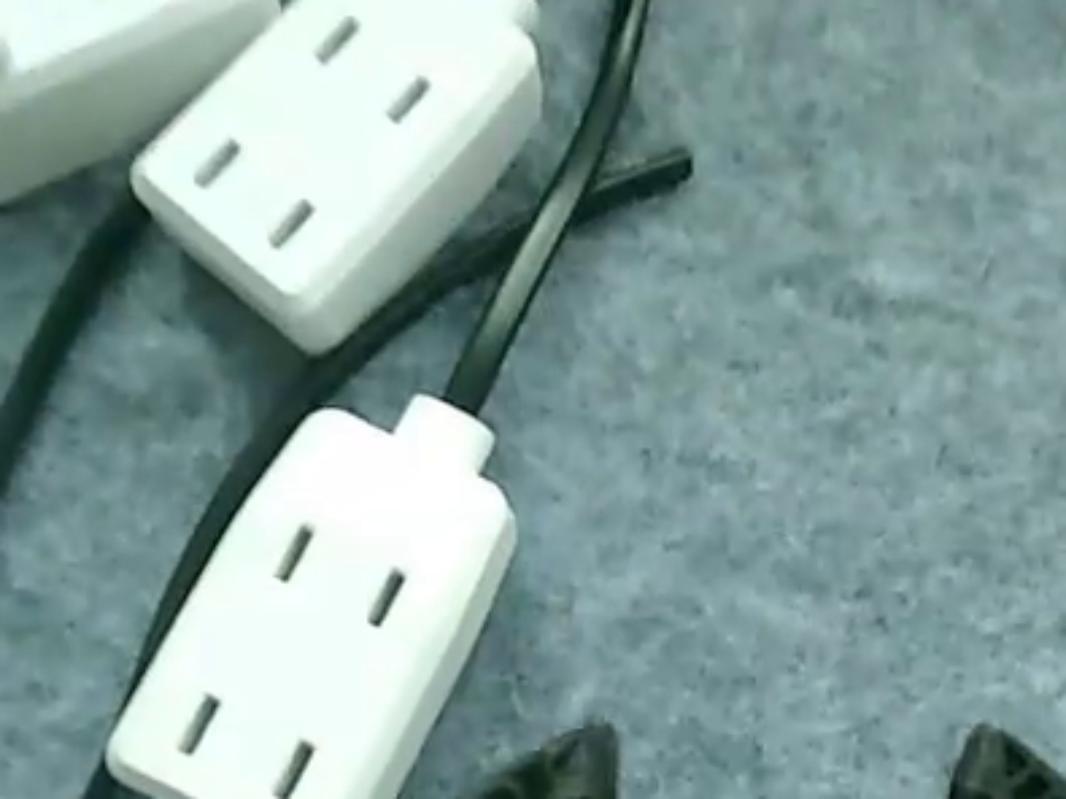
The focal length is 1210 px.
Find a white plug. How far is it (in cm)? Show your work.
Position in the image: (276, 722)
Endpoints: (213, 556), (452, 681)
Apparent span = √((452 − 213)² + (681 − 556)²) = 270 px
Real span ≈ 3.1 cm
Distance = focal length × real span / apparent span = 1210 × 3.1 / 270 = 13.9 cm
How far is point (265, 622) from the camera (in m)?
0.140
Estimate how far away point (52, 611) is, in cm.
15.6
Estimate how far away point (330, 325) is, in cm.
15.7
